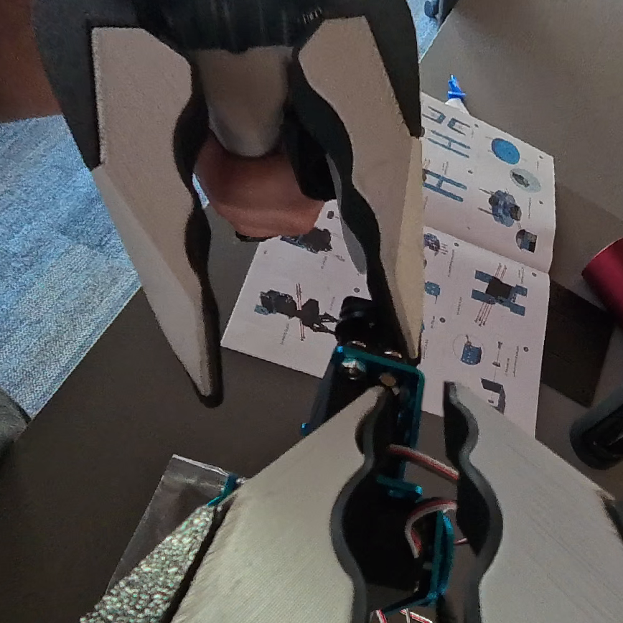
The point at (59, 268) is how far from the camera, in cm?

181.4 cm

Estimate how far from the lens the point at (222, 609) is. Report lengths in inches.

2.9 in

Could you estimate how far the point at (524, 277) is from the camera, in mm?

599 mm

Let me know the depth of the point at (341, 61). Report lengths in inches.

7.2 in

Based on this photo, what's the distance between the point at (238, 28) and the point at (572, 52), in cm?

162.2 cm

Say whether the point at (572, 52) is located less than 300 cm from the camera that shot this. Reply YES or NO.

YES

